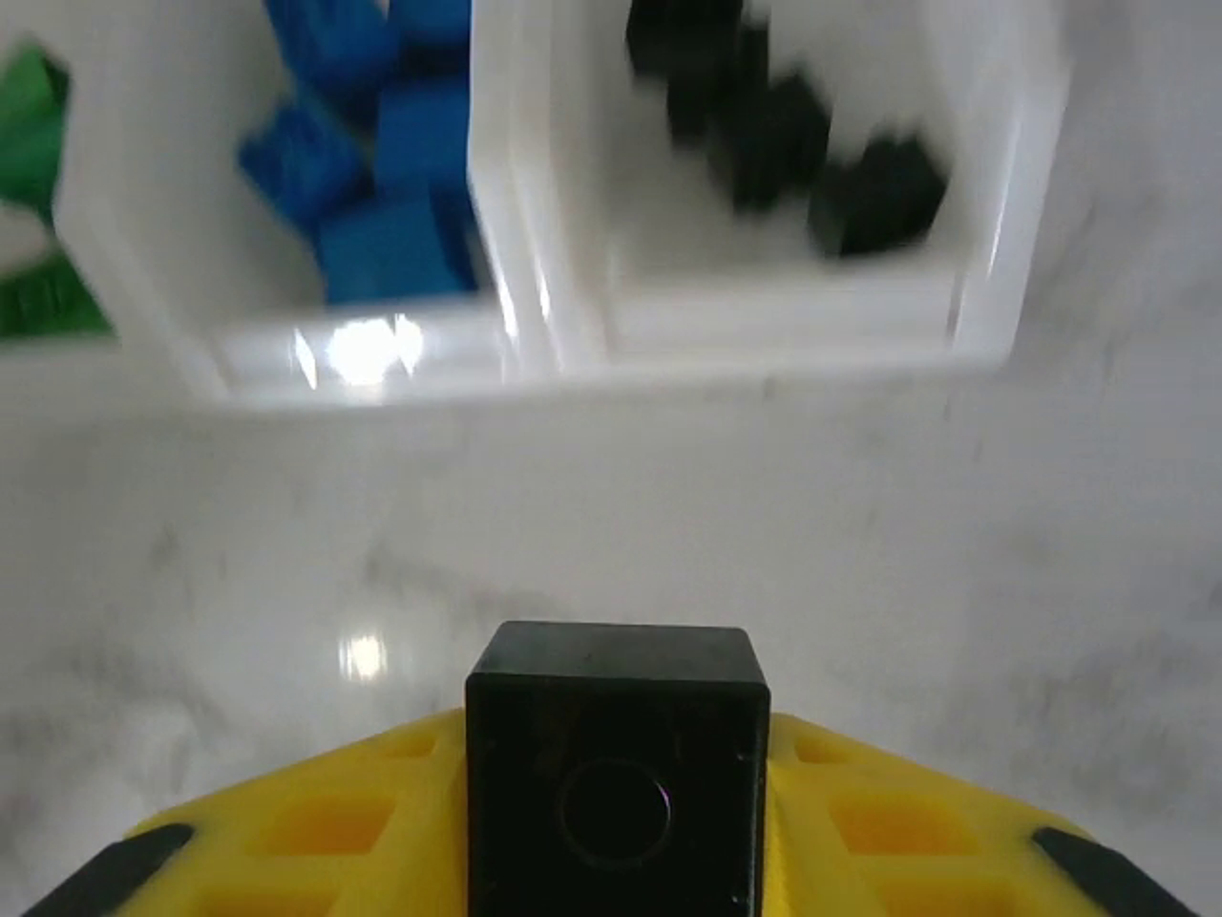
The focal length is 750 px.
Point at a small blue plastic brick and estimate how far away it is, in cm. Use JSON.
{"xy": [302, 161], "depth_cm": 23.4}
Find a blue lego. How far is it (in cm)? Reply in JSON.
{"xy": [340, 46], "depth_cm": 23.3}
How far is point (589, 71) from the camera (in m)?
0.236
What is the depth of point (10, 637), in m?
0.275
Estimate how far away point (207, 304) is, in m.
0.229
